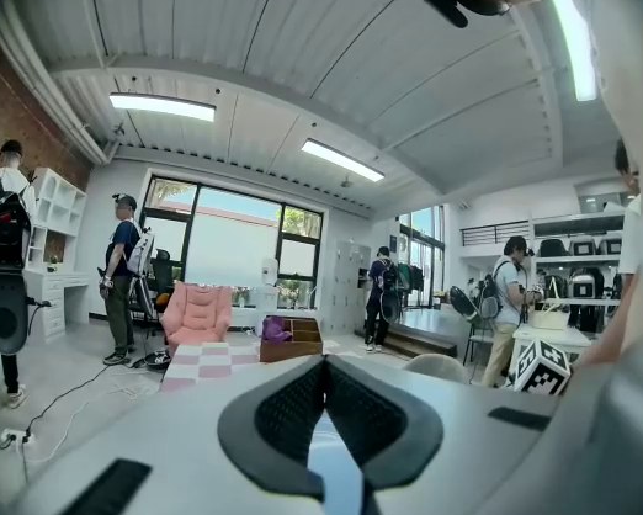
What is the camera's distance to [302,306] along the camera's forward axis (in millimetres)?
3936

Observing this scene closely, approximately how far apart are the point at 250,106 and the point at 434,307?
601.3 centimetres

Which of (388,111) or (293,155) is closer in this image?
(388,111)

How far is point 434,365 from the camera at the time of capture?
63.2 centimetres

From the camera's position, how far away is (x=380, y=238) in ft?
15.741

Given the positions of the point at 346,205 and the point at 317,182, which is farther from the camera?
the point at 346,205

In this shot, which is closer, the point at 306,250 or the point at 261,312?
the point at 261,312

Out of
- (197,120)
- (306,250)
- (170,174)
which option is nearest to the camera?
(197,120)

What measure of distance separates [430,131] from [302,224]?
2.950 metres

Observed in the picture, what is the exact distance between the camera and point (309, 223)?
4.148 meters

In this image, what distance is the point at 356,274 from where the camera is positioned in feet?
12.416

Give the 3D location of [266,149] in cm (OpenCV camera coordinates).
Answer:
(-83.2, -164.5, 255.9)

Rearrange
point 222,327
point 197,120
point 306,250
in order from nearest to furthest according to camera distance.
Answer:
point 222,327 < point 197,120 < point 306,250

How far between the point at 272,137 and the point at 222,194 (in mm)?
1614

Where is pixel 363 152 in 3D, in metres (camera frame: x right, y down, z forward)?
(0.613, -1.541, 2.477)

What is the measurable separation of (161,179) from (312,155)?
275.9cm

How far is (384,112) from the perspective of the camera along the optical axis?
1712 millimetres

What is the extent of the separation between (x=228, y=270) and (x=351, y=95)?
325.3 centimetres

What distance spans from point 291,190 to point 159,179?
2.525 m

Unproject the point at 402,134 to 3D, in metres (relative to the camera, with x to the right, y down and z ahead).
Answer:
(1.006, -1.554, 1.999)

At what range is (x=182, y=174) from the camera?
266.3 centimetres

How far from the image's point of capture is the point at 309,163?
288.2cm

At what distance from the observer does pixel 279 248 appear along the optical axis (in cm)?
375.4
